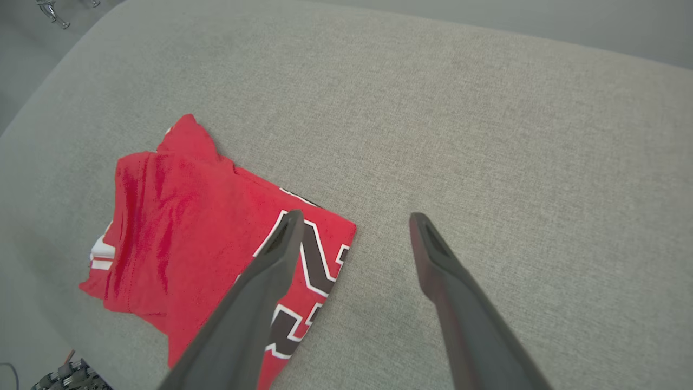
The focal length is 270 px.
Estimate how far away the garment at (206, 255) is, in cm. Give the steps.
Physical size: about 15.2 cm
Edge pixels: (157, 328), (259, 178)
Size in pixels = sqrt((259 - 157)^2 + (328 - 178)^2) = 181 px
Depth = focal length * physical size / size in pixels = 270 * 15.2 / 181 = 22.7 cm
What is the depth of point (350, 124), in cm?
25.6
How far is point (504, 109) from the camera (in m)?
0.238
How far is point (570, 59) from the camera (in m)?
0.254
